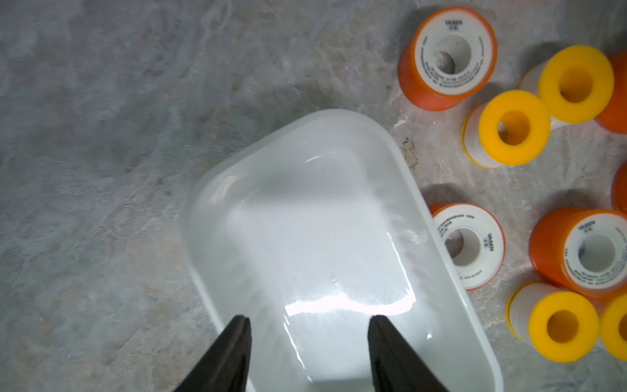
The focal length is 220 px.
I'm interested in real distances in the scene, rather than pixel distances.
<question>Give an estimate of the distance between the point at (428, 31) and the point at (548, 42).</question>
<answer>About 12.3 cm</answer>
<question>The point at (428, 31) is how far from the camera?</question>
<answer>About 18.5 cm</answer>
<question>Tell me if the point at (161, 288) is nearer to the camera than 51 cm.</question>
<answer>Yes</answer>
